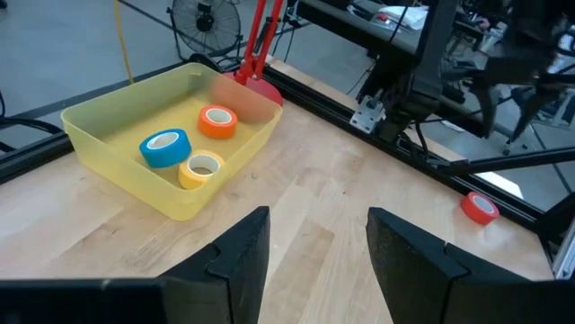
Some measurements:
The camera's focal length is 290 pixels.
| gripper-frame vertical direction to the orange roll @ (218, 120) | Down |
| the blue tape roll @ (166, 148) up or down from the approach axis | Down |
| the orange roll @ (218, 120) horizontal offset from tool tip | Left by 132 mm |
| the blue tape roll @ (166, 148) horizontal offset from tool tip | Left by 166 mm |
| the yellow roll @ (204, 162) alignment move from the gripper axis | Left by 130 mm and down by 79 mm |
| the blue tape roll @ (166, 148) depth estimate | 366 mm |
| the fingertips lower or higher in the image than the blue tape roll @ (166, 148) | Lower |
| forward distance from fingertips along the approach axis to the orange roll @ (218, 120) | 394 mm |
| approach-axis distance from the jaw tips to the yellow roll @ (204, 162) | 284 mm |
